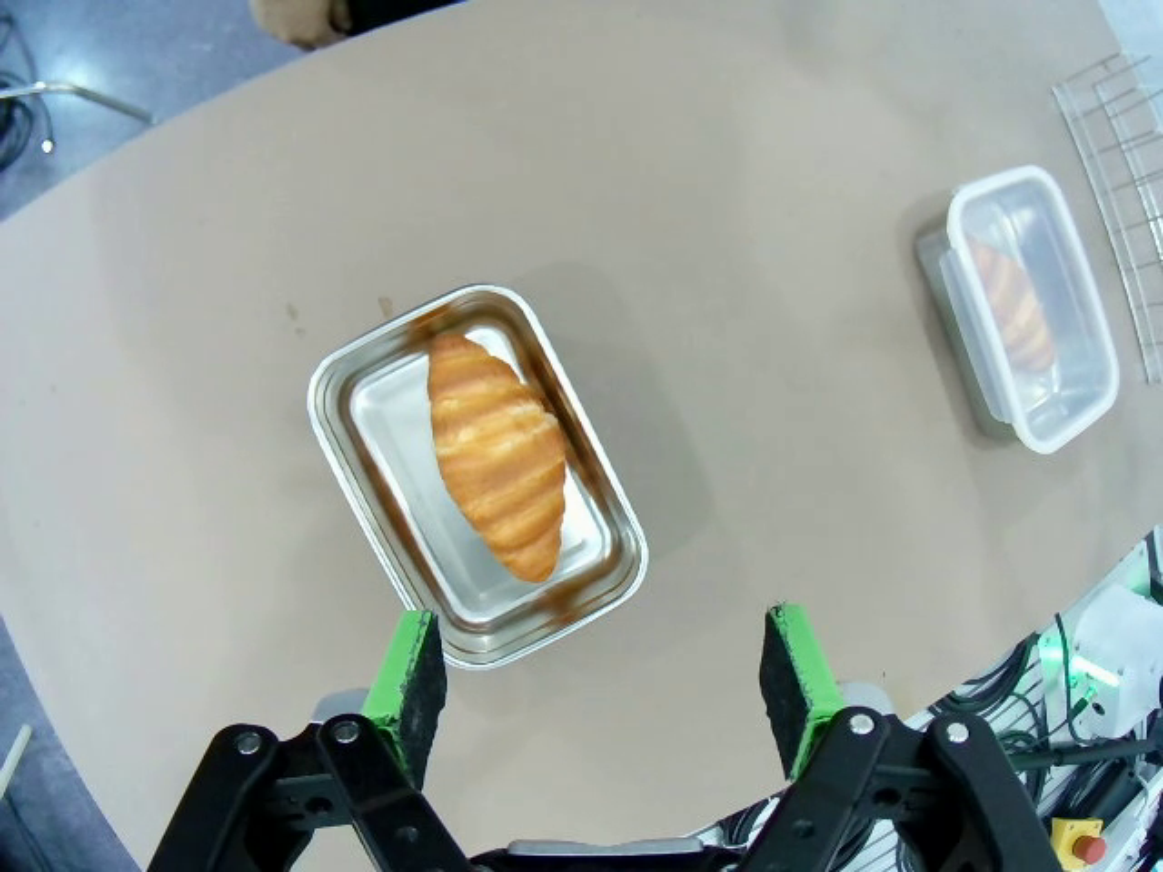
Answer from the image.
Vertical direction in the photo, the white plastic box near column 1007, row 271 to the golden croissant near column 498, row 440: down.
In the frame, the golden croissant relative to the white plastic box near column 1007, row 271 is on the left.
